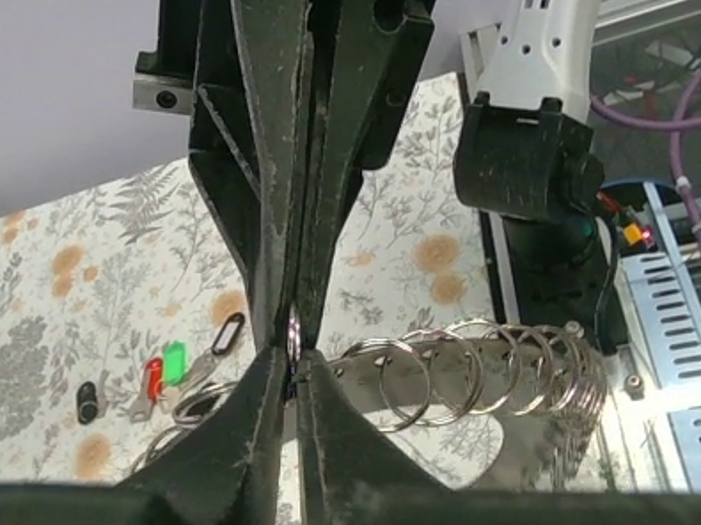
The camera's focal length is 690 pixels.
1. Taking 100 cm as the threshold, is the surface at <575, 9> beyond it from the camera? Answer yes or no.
No
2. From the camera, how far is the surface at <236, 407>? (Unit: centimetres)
10.6
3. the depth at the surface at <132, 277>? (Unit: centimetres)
73.1
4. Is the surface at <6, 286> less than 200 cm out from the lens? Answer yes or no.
Yes
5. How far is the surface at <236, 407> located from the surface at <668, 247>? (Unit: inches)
19.4
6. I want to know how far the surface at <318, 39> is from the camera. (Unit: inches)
5.9
